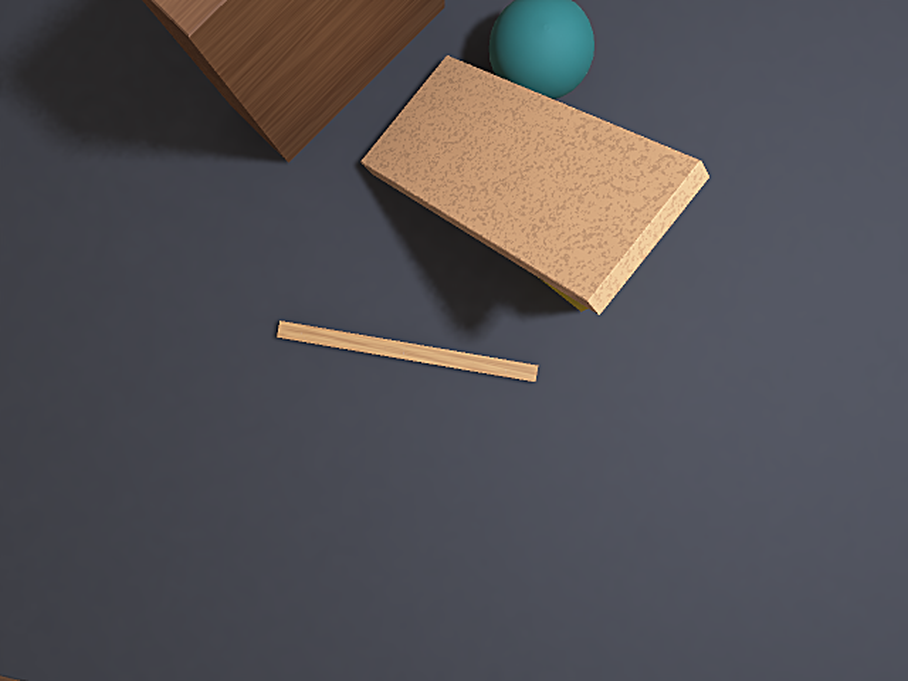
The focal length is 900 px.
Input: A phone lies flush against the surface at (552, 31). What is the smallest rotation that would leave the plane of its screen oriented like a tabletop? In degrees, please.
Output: 8°
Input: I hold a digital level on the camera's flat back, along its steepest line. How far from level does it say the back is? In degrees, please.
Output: 2°
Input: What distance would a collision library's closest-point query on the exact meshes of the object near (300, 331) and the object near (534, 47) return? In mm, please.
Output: 142 mm
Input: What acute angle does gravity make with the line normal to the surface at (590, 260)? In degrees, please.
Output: 40°
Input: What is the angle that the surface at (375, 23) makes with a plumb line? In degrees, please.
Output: 0°
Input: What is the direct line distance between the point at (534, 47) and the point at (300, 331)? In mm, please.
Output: 197 mm
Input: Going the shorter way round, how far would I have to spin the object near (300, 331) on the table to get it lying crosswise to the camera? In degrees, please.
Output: 10°
